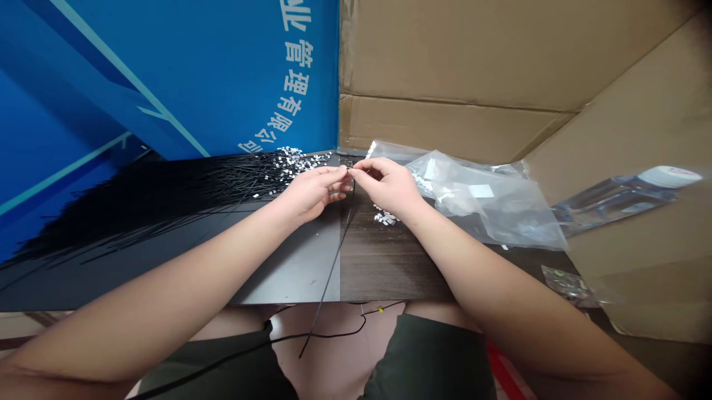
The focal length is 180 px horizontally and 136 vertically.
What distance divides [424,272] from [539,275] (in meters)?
0.179

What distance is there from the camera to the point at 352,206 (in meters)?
0.359

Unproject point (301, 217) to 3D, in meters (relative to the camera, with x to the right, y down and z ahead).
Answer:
(-0.069, 0.031, 0.252)

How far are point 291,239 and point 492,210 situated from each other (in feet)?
1.181

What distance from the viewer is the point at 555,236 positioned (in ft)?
0.820

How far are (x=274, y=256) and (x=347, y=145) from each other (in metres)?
0.381

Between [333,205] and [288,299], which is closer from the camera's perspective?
[288,299]

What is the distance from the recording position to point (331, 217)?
0.333m

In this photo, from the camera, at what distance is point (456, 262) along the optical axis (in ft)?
0.717

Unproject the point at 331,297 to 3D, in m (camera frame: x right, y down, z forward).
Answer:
(-0.023, 0.165, 0.230)

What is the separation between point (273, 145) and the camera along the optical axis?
1.439 ft

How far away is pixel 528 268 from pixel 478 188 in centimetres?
19.6

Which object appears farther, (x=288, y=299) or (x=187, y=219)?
(x=187, y=219)

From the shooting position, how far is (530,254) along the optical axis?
0.966 feet

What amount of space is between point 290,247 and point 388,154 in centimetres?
34.8

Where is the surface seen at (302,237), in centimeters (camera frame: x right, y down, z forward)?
(-7.9, 8.1, 29.9)

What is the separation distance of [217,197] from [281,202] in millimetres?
204

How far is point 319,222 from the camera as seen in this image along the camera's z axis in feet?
1.056

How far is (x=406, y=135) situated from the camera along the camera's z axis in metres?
0.435

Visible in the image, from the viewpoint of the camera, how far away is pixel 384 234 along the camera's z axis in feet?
1.012
